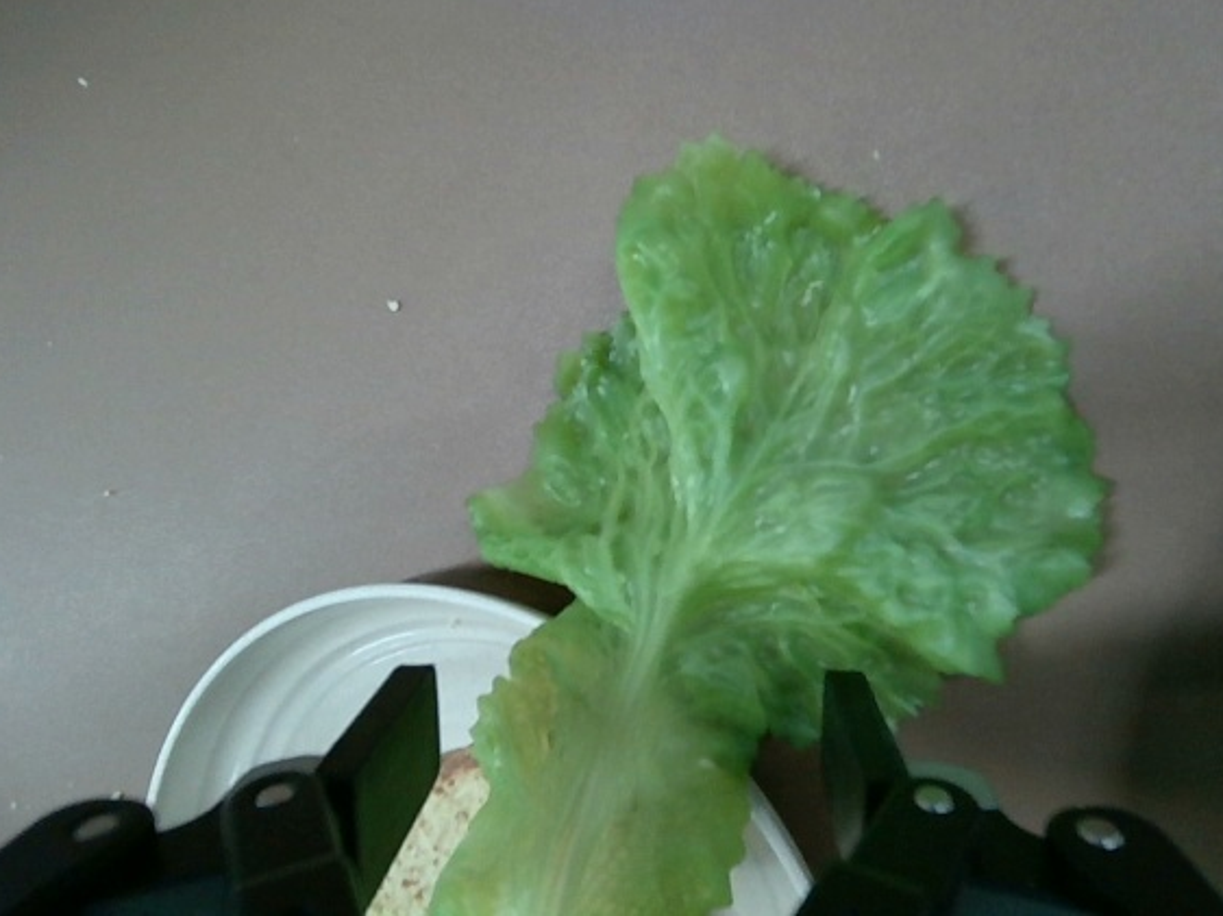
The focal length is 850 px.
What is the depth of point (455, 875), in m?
0.148
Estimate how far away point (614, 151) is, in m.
0.200
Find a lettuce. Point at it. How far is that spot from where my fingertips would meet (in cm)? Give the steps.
Where the fingertips would meet: at (635, 704), depth ≈ 16.4 cm
Lettuce: at (812, 464), depth ≈ 16.4 cm
Ahead = object depth - fingertip depth = 16.4 - 16.4 = 0.0 cm
Right of the fingertips ≈ 3.4 cm
Down from the fingertips ≈ -4.7 cm
Distance = √(ahead² + right² + down²) = √(0.0² + 3.4² + (-4.7)²) = 5.8 cm
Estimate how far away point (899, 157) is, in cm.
17.7
